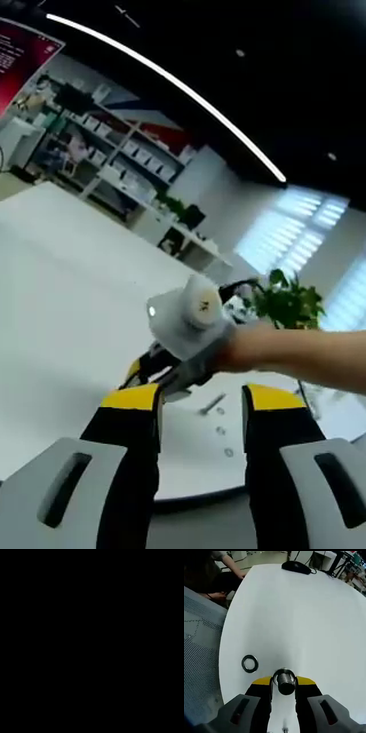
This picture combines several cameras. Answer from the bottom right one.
[request] How do the washer near (250, 663) and the steel stud near (284, 681) compare, which is closer to the camera?
[reply] the steel stud
[request] Can you measure the steel stud near (284, 681) to the washer near (250, 663) in millimetres?
[reply] 93 millimetres
[request] Straight-line distance, the surface at (245, 671) to the white table near (313, 619) in millimetres?
[reply] 188 millimetres
